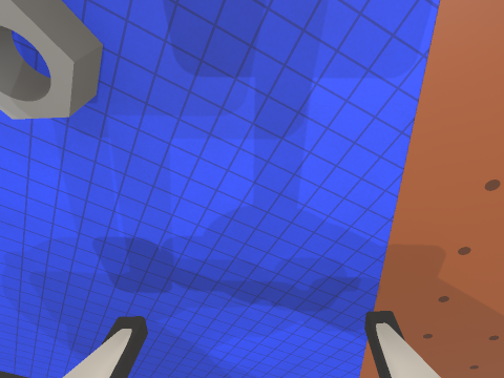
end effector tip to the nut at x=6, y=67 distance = 4 inches
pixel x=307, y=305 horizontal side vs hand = right
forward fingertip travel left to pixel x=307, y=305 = 1 inch
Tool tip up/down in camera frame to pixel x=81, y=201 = up
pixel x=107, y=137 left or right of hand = left
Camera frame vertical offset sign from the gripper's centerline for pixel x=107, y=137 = up
